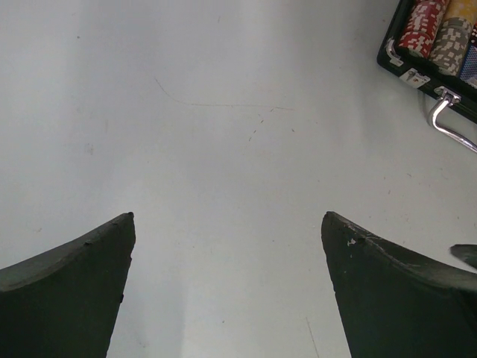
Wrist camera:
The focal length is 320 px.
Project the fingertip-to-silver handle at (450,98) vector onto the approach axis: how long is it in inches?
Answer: ~9.6 inches.
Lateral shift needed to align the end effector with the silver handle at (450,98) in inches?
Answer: 10.7 inches right.
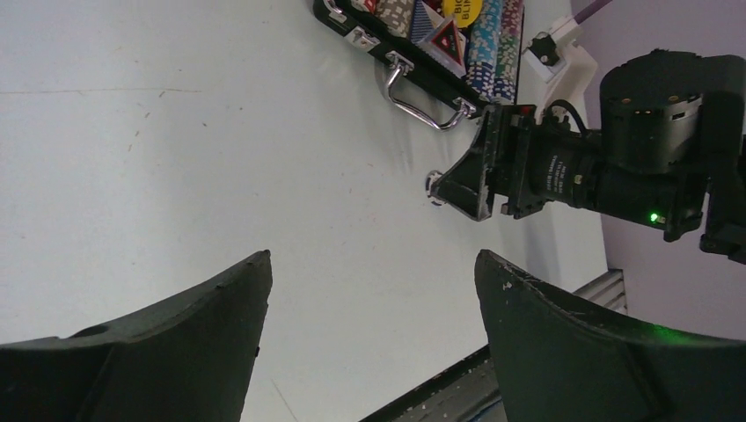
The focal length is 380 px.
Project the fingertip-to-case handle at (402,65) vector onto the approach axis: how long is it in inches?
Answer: ~11.0 inches.
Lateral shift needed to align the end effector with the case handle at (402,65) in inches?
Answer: 1.2 inches right.
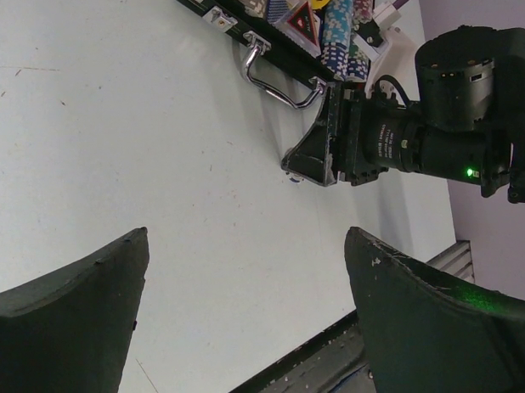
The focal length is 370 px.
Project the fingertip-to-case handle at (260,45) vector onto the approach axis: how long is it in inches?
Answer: ~10.9 inches.
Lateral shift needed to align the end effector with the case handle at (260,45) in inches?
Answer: 0.5 inches right.
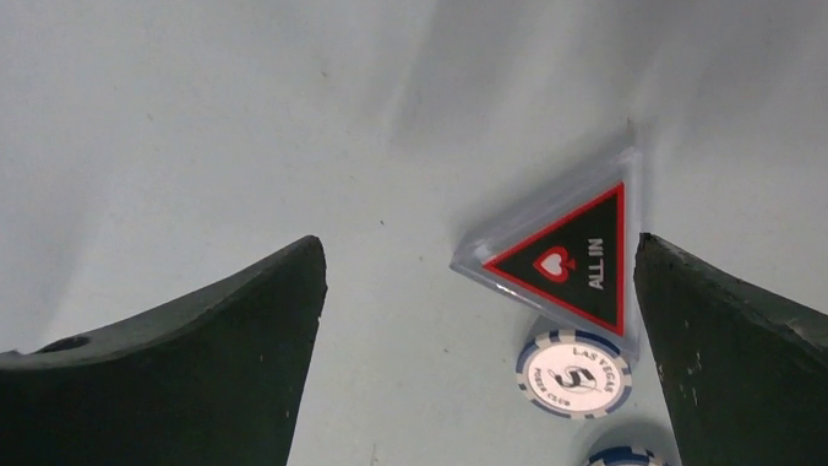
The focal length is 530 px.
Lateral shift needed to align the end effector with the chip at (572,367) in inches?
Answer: 1.3 inches right.
